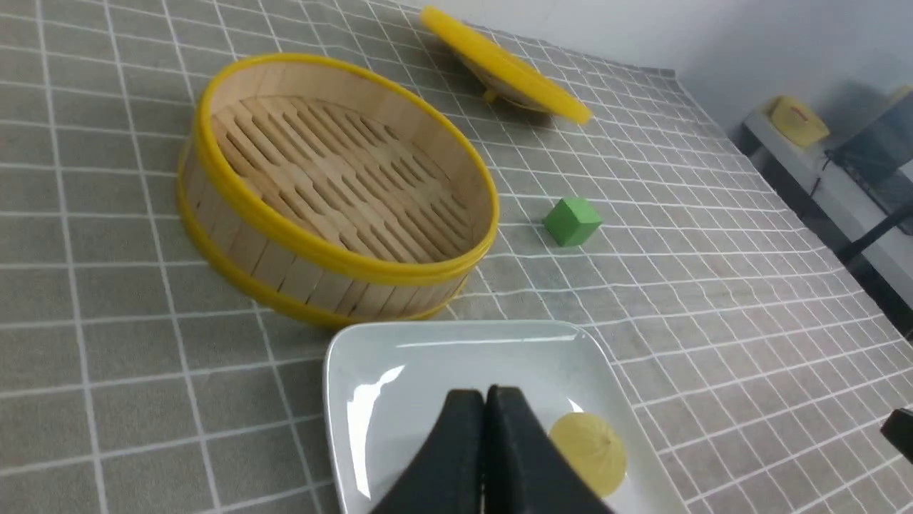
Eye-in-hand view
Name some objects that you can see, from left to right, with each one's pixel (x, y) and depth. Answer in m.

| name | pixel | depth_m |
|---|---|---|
| bamboo steamer basket | [327, 191] | 0.471 |
| white tray | [386, 385] | 0.407 |
| green block | [572, 220] | 0.597 |
| round yellow slice | [589, 445] | 0.401 |

